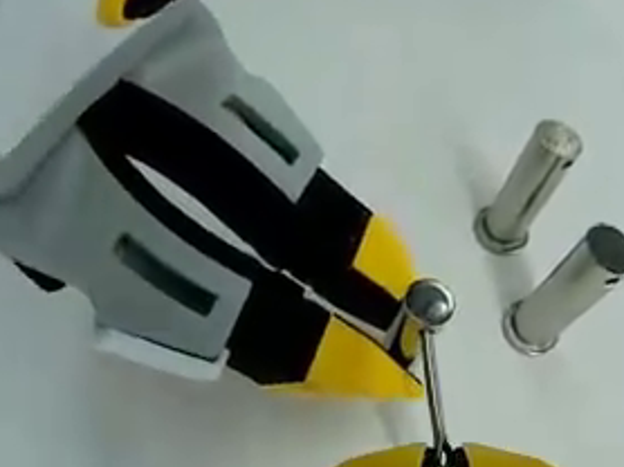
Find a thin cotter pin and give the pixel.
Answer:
[434,387]

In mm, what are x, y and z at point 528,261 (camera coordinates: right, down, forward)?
(98, 13, 199)

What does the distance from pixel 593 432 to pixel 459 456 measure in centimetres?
9.6

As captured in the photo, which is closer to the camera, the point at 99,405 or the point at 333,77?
the point at 99,405

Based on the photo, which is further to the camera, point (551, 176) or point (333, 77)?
point (333, 77)

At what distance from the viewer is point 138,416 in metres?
0.155

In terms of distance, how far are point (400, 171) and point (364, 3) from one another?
16.4 centimetres

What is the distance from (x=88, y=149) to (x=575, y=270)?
0.144m

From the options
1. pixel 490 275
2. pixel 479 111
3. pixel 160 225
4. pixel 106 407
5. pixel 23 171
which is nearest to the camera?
pixel 23 171

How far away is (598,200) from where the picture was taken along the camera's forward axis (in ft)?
0.732

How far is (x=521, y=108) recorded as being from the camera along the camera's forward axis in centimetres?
26.0

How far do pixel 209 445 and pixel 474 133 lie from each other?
0.202 metres

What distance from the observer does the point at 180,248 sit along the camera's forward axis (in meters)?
0.107

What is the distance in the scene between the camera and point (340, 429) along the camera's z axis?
0.513 feet

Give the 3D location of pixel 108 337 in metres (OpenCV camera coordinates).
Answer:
(-0.046, 0.022, 0.096)

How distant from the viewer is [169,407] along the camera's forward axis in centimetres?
15.8

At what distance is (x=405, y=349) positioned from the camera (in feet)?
0.431

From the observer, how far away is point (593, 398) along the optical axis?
16.2 centimetres
